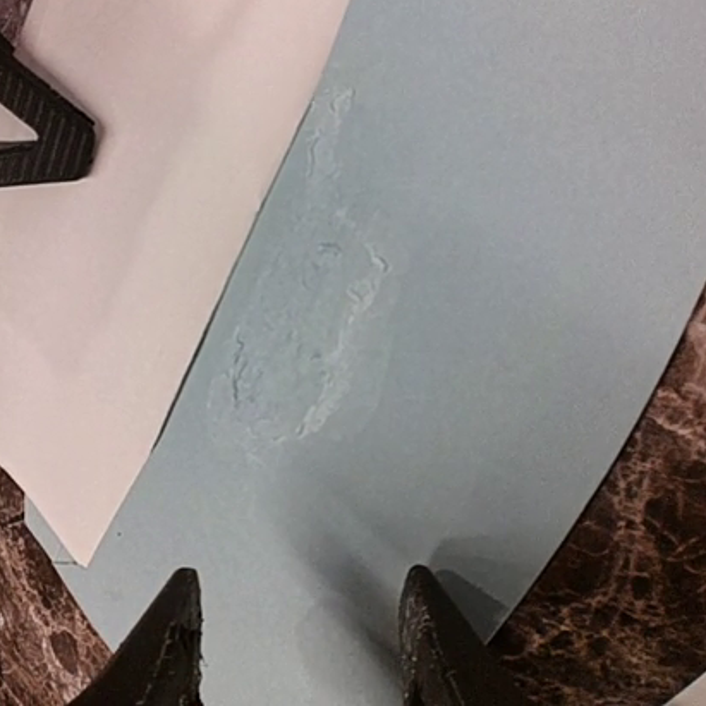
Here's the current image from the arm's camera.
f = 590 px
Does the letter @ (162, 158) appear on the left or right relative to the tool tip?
left

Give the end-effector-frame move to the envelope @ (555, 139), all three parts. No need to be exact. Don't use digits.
right: four centimetres, up: seven centimetres and forward: three centimetres

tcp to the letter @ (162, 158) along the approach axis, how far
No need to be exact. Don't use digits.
eight centimetres

